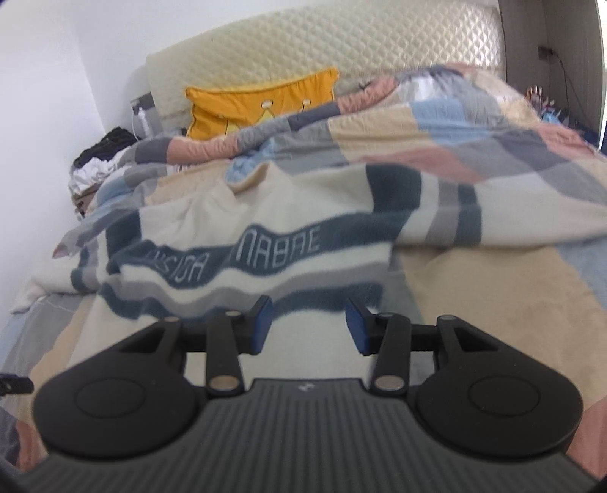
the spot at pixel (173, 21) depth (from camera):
39 in
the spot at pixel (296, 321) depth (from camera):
10 in
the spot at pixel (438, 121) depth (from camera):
27 in
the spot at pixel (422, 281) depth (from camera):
12 in
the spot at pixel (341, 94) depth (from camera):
43 in
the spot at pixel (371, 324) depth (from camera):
4 in
